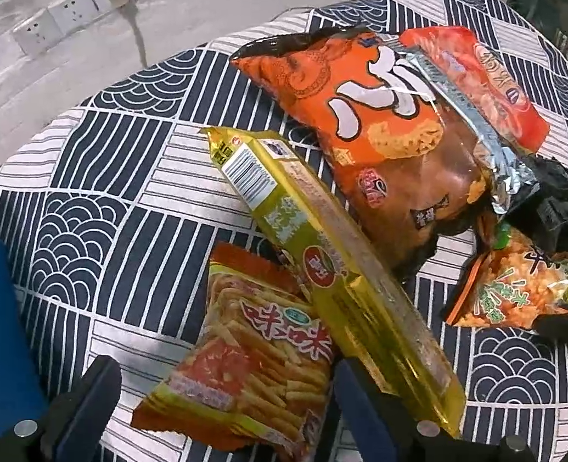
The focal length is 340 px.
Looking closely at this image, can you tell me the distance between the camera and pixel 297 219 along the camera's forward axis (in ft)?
0.487

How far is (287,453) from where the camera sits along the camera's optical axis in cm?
10.3

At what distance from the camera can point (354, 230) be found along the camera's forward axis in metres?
0.159

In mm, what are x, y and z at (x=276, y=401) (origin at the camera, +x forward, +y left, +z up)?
(111, 1, -61)

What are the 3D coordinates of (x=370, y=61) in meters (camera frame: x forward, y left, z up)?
(0.162, -0.049, 0.091)

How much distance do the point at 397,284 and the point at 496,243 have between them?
0.079m

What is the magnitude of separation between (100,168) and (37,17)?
50.5 cm

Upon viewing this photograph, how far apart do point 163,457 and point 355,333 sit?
0.352 ft

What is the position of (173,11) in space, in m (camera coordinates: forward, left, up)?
(0.563, 0.201, 0.460)

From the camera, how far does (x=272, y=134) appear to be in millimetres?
180

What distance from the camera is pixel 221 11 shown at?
2.055 feet

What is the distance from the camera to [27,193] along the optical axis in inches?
7.20

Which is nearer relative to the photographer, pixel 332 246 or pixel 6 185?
pixel 332 246

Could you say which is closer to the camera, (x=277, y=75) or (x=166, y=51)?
(x=277, y=75)

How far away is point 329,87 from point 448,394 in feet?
0.507

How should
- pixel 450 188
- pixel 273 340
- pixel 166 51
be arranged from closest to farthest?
pixel 273 340 → pixel 450 188 → pixel 166 51

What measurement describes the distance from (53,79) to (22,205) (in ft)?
1.692

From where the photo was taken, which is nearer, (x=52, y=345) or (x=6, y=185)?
(x=52, y=345)

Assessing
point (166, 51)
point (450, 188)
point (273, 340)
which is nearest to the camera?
point (273, 340)

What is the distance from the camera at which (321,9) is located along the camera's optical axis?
25.1 cm

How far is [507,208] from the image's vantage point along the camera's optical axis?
159mm

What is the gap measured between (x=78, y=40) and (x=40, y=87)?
124 millimetres

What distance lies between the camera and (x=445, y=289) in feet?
0.577
